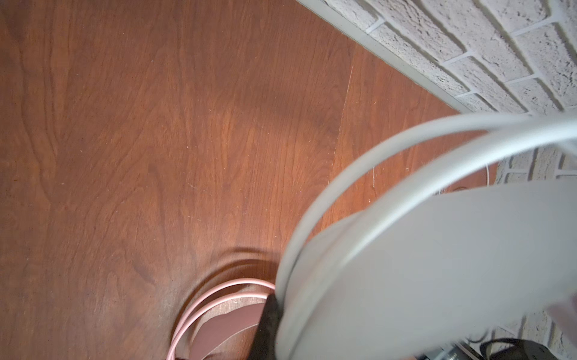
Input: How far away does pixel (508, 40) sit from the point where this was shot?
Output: approximately 32.8 centimeters
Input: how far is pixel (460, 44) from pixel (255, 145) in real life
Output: approximately 39.3 centimeters
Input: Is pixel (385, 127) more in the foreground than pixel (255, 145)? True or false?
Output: false
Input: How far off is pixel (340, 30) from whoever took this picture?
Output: approximately 32.0 centimeters
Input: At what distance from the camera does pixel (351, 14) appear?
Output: approximately 33.3 centimeters
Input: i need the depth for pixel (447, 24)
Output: approximately 32.0 centimeters
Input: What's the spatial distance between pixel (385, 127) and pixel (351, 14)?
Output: approximately 18.8 centimeters
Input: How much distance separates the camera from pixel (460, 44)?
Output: approximately 35.0 centimeters
